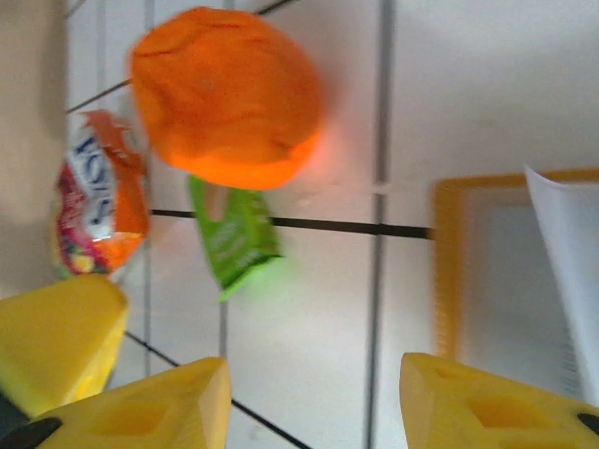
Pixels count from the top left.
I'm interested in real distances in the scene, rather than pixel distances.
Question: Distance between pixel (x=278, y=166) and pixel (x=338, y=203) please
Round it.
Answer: 3 cm

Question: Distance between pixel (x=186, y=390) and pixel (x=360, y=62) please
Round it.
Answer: 13 cm

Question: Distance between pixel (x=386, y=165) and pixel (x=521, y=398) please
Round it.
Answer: 9 cm

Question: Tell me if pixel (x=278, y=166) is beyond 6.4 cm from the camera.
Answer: yep

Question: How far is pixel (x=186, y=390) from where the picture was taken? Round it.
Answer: 7 cm

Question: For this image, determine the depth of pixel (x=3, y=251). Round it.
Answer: 47 cm

